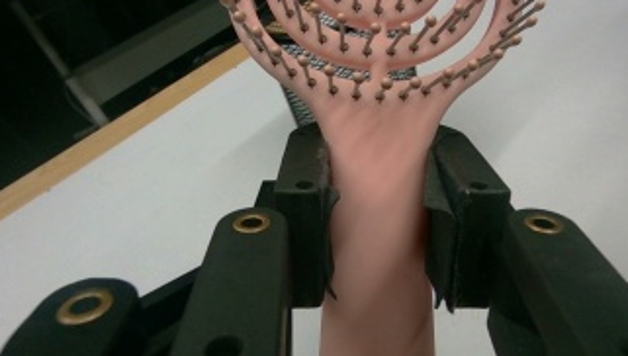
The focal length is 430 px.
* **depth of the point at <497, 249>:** 72 mm
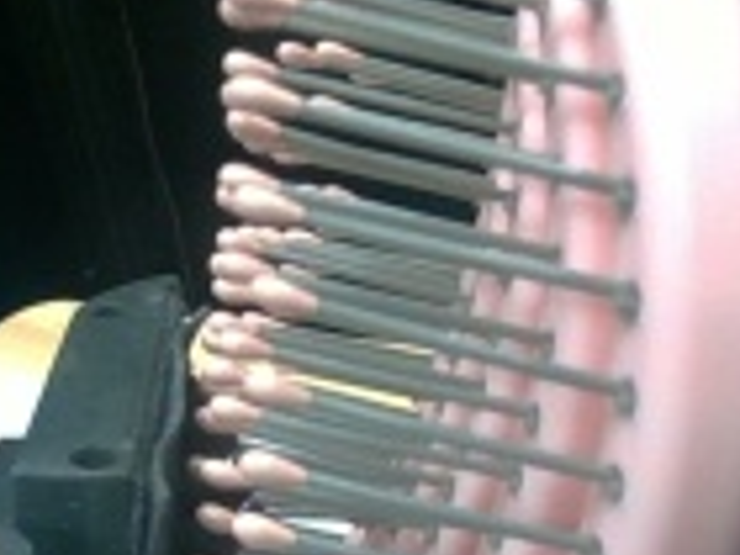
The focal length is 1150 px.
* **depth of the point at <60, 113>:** 1382 mm
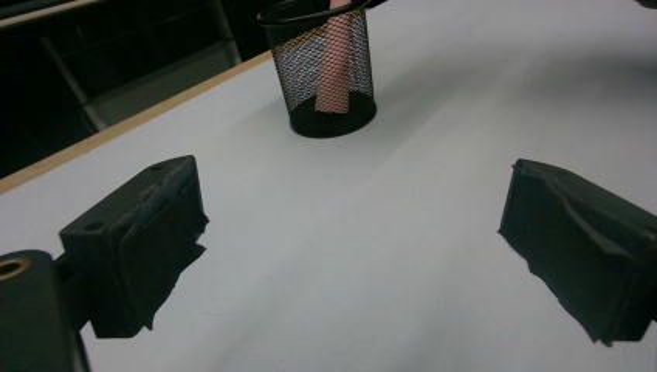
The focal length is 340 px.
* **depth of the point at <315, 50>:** 250 mm
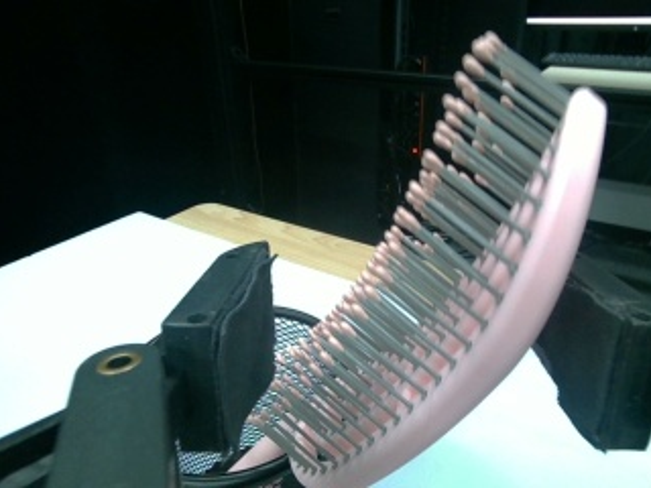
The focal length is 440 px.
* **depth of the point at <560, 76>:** 1069 mm
